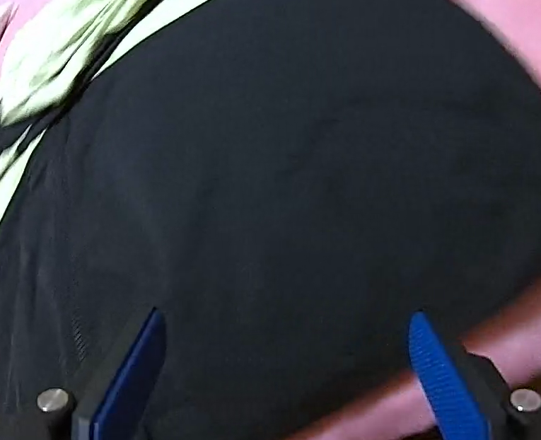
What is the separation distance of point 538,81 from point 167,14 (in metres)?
0.289

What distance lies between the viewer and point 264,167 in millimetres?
212

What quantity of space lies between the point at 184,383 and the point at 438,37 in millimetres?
210

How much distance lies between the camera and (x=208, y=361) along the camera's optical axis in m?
0.205

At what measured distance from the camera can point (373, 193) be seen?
17.8 cm

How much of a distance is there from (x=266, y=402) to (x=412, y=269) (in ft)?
0.287

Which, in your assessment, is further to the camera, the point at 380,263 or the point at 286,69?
the point at 286,69

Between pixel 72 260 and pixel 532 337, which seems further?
pixel 72 260

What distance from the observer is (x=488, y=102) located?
0.519 feet

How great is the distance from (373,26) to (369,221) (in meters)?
0.099

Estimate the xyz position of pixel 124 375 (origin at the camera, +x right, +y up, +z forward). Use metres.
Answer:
(-0.032, -0.034, 0.086)

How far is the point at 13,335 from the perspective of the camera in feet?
1.049

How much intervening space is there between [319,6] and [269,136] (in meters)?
0.083

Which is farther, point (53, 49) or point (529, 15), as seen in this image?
point (53, 49)

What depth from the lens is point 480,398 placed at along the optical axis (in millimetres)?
75

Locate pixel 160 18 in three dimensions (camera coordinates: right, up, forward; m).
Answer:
(-0.095, 0.169, 0.331)

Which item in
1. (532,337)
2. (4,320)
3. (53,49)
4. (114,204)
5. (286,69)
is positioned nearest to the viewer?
(532,337)

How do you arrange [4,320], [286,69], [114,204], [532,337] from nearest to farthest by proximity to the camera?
[532,337] → [286,69] → [114,204] → [4,320]

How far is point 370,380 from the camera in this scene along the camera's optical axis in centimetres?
15.8

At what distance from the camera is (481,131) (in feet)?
0.519

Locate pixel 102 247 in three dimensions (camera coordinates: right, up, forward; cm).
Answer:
(-11.1, -1.9, 27.3)

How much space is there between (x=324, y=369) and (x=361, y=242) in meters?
0.056

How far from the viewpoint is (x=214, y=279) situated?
21.3 centimetres
